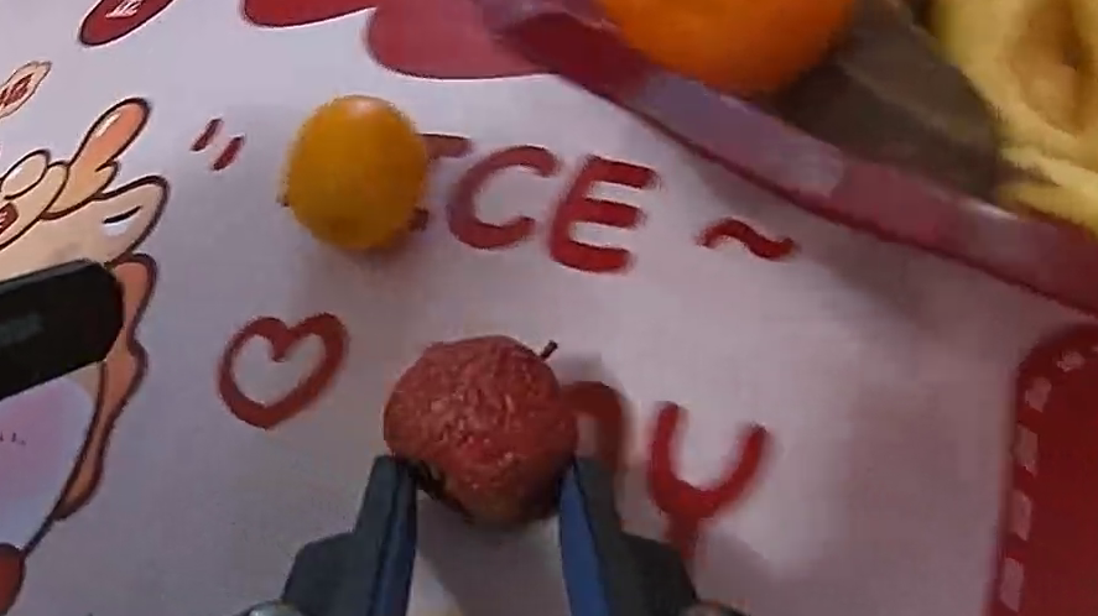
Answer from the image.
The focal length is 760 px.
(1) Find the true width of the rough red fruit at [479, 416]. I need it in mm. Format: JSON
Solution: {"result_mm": 30}
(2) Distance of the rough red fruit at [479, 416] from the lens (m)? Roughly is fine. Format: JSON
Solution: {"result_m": 0.12}
